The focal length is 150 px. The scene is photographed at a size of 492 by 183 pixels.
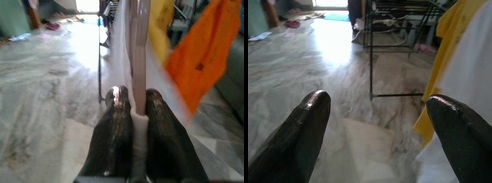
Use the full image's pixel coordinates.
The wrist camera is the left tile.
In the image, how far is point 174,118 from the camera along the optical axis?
0.06 m

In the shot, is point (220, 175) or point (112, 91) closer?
point (112, 91)

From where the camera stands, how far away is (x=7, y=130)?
0.91m

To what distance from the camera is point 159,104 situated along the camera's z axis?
2.73 inches

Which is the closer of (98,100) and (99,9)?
(99,9)

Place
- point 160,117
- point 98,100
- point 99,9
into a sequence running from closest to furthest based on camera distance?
point 160,117 < point 99,9 < point 98,100

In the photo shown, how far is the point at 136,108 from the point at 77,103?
1.06 metres

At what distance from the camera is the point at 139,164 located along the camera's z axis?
0.219 ft

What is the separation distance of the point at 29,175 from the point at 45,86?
66.0 cm

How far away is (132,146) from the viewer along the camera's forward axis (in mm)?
65

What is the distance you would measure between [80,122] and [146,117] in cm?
95.2

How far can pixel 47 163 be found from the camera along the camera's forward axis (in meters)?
0.79

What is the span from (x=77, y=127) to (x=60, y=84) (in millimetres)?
461

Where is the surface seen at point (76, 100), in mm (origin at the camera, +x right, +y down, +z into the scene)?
(-330, 73, 1106)

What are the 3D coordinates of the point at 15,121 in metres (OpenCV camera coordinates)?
(-0.661, 0.197, 0.947)

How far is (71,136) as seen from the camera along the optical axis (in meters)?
0.89

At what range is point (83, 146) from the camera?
0.84 metres
